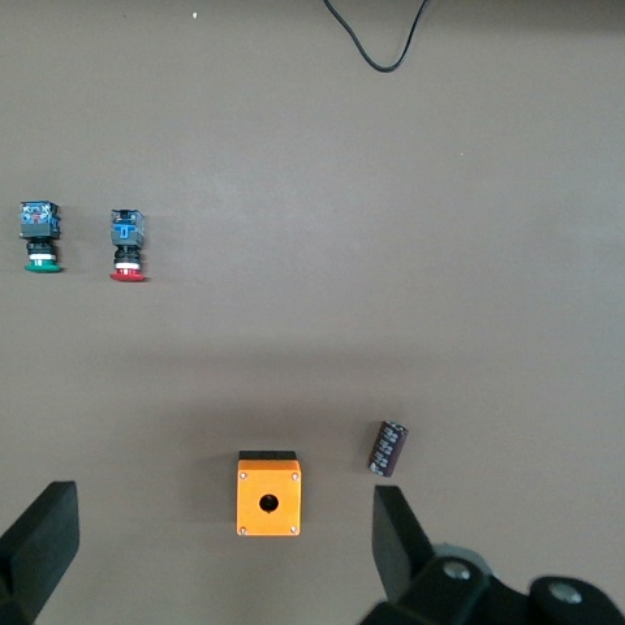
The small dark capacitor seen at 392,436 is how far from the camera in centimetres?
60.6 centimeters.
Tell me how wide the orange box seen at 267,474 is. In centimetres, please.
7.1 centimeters.
